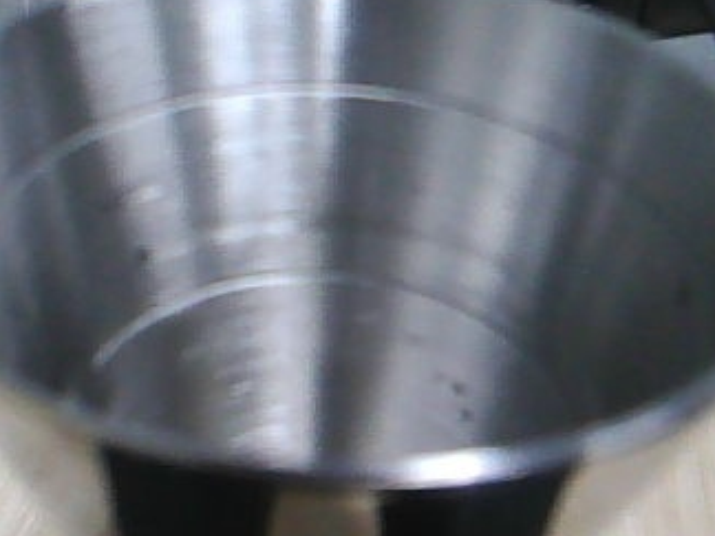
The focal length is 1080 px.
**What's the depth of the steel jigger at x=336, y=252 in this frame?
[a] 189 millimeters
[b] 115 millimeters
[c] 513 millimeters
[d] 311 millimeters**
b

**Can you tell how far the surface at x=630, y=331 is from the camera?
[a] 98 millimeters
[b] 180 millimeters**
a

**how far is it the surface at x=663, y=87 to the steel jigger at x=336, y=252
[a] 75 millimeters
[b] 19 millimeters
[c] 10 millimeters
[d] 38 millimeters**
d

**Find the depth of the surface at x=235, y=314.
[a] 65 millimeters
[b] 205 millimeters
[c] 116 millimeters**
c

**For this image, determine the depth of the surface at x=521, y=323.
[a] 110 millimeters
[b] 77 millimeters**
a

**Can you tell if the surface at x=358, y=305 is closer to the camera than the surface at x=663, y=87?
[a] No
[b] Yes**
a

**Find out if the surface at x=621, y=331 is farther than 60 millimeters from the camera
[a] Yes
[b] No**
a

